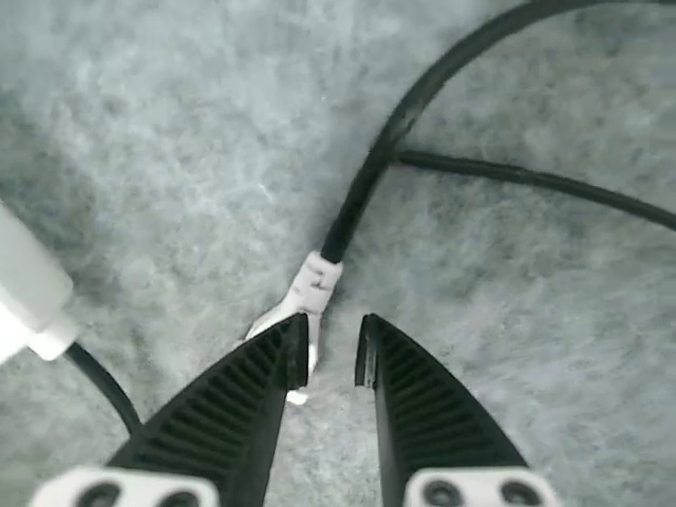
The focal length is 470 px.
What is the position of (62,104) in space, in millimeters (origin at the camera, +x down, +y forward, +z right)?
(-33, 106, -63)

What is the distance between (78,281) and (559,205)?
4.79 inches

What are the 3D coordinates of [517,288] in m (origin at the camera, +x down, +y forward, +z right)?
(0.009, 0.122, 0.043)

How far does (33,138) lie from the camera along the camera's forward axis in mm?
109

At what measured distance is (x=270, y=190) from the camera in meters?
0.113

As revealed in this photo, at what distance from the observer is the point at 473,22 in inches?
3.85

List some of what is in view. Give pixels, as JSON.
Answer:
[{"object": "black cord", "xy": [401, 127]}]

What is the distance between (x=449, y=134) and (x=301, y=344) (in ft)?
0.193

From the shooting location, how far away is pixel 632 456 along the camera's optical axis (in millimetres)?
145

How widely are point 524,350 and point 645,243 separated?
4.0 cm

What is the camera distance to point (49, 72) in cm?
10.3

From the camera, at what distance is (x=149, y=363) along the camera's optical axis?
0.134m

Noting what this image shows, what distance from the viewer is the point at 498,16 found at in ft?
0.319

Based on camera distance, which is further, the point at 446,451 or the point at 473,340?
the point at 473,340

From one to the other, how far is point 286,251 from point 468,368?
0.060 meters

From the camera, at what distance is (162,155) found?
110mm

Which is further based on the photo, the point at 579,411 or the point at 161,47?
the point at 579,411

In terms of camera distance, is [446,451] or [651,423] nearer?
[446,451]
